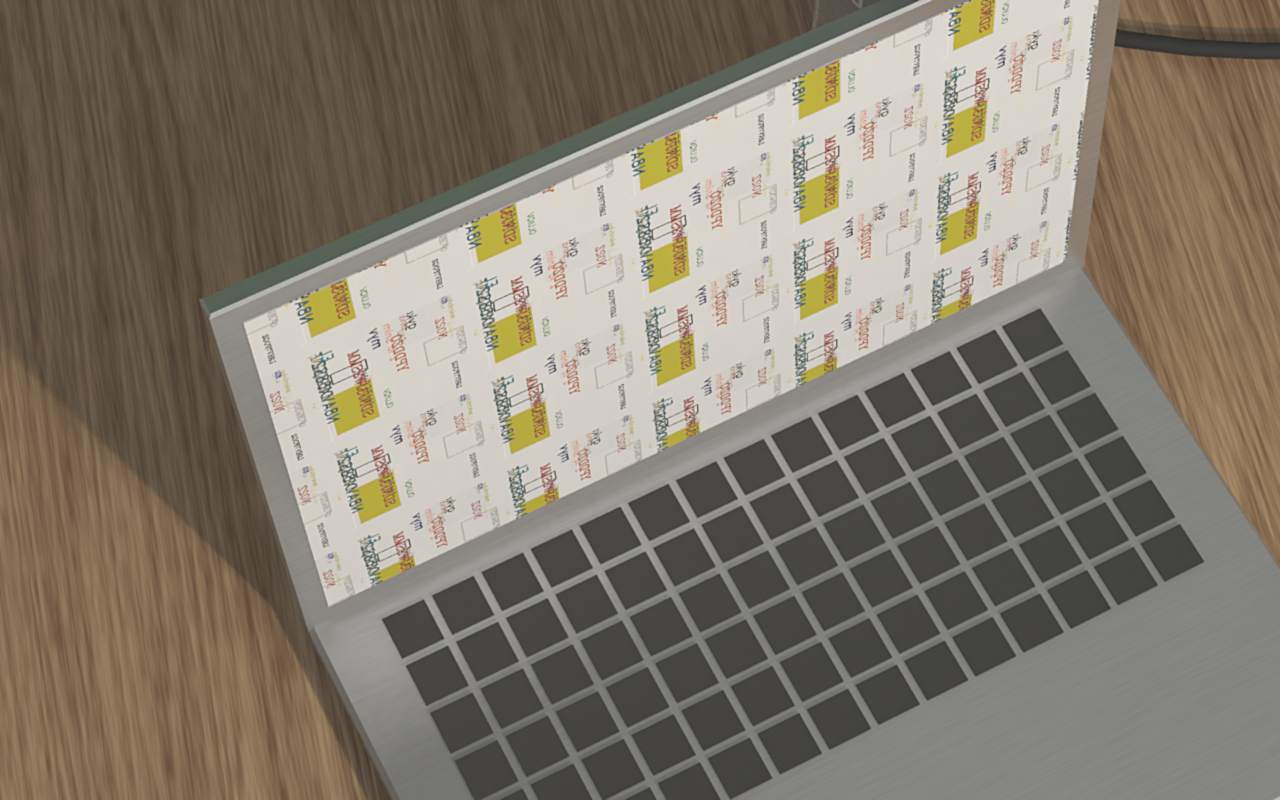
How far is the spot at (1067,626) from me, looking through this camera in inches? Seen from the camera, the spot at (1067,626) lies at a depth of 38.7 inches.
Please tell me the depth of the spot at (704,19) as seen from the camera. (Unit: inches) Along the camera's viewing axis, the spot at (704,19) is 43.3 inches out.
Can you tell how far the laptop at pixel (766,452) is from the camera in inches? The scene depth at the laptop at pixel (766,452) is 39.7 inches.
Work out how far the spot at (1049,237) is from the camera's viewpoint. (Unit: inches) From the lens, the spot at (1049,237) is about 40.0 inches away.
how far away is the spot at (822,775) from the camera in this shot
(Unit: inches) The camera's distance to the spot at (822,775) comes out to 37.8 inches.
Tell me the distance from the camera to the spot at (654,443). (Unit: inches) In camera coordinates, the spot at (654,443) has a depth of 39.1 inches.
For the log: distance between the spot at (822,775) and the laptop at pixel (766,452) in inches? A string stretched from the spot at (822,775) to the laptop at pixel (766,452) would measure 4.7 inches.
